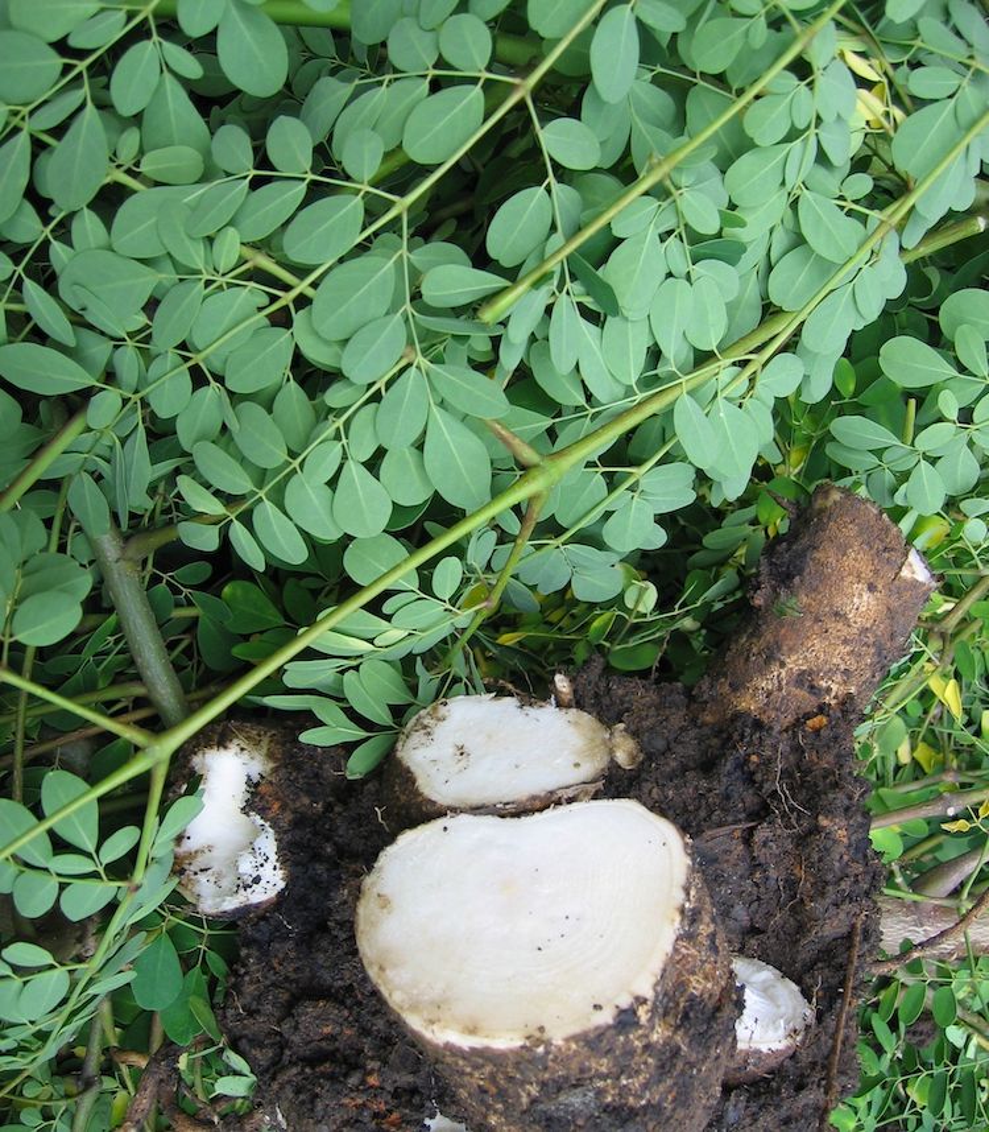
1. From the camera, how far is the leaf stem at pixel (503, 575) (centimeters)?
43.2 cm
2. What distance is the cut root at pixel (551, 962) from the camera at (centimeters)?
40.4 cm
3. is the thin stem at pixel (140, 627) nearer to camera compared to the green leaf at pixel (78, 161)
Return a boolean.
false
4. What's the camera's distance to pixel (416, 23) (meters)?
0.383 m
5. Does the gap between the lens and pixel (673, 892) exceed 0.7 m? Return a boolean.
false
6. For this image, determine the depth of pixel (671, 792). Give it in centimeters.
45.1 cm
